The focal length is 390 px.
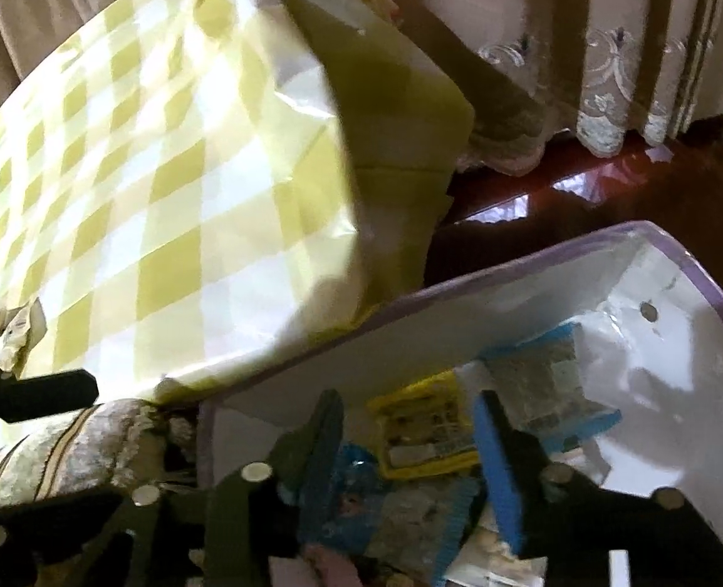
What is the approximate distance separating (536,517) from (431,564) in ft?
0.642

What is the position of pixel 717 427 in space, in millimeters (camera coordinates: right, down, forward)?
(232, 89, 162)

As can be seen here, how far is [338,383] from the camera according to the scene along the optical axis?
0.815 ft

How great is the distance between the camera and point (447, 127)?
1.235 ft

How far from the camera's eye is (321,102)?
208 mm

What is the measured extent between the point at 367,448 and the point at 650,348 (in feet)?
0.737

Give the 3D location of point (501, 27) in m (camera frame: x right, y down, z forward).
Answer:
(0.227, -0.472, 0.525)

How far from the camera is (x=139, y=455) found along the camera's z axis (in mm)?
165

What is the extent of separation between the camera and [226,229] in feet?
0.764

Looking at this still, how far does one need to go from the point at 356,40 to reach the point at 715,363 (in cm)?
35.8

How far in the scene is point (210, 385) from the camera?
19.4 cm

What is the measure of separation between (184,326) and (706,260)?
1172 millimetres

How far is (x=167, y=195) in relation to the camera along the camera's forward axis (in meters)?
0.277

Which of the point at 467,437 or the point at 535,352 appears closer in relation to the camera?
the point at 467,437

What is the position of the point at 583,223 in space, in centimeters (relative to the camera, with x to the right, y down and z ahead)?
(61.1, -20.1, 93.5)

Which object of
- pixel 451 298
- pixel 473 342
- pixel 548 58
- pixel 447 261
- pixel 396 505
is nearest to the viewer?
pixel 451 298

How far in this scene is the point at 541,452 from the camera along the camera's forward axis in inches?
3.08

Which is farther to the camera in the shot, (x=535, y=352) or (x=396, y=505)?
(x=535, y=352)

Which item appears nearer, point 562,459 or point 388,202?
point 562,459

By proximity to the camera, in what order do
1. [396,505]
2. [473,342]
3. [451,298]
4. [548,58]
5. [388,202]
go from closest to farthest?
[451,298] → [396,505] → [473,342] → [388,202] → [548,58]

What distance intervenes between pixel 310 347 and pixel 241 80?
21.3 centimetres

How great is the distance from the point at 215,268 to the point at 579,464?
264mm

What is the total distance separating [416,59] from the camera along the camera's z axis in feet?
1.029
